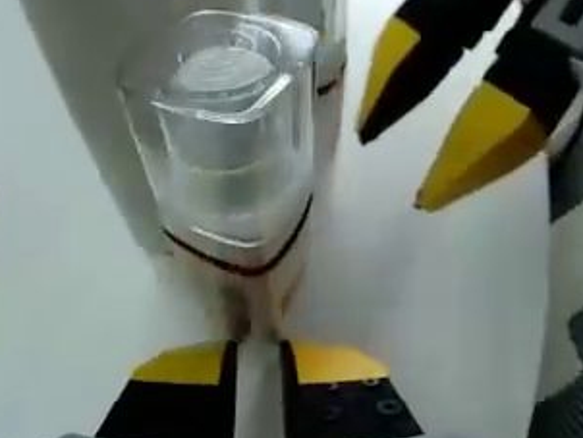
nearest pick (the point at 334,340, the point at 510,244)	point at 334,340
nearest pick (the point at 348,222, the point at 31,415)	point at 31,415
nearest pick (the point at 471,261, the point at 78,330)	point at 78,330
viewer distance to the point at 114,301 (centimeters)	16
